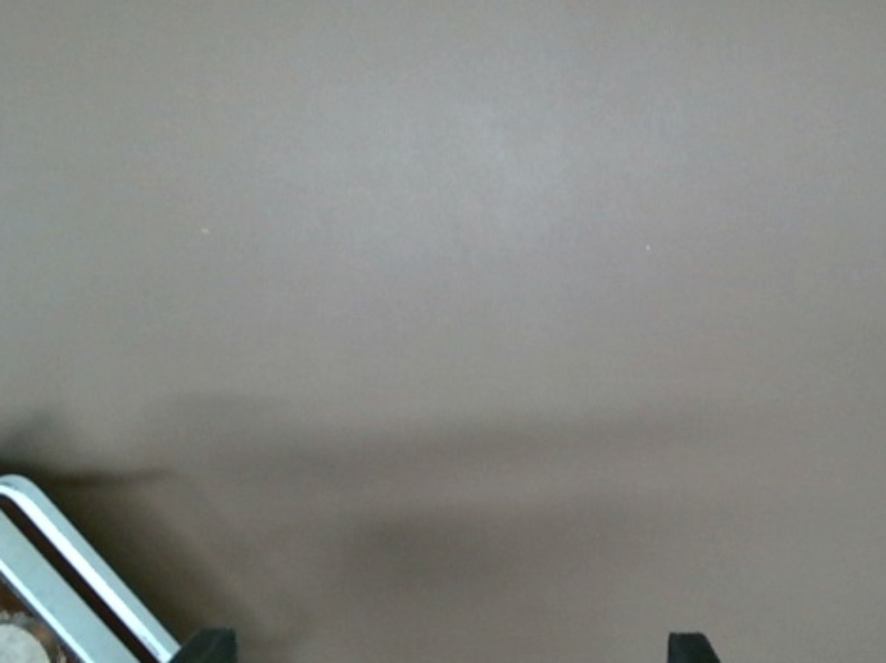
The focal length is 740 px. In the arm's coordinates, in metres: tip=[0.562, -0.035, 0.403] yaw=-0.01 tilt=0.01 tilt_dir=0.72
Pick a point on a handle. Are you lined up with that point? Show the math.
Handle: at (51, 578)
Where the gripper would land: (477, 356)
Error right in the picture: about -0.236 m
Error up in the picture: about -0.097 m
Picture right, in the arm's axes = (cos(yaw), sin(yaw)) = (cos(-0.01), sin(-0.01)) = (1.000, -0.010)
Picture up, in the arm's axes = (-sin(yaw), cos(yaw)) = (0.010, 1.000)
Move = error right * picture right + error up * picture up = -0.236 * (1.000, -0.010) + (-0.097) * (0.010, 1.000) = (-0.237, -0.095) m
Goal = tip + move = (0.562, -0.035) + (-0.237, -0.095) = (0.325, -0.130) m
Length of the move = sqrt((-0.237)^2 + (-0.095)^2) = 0.255 m
Lined up (within 0.02 m)? 0.255 >= 0.02, so no
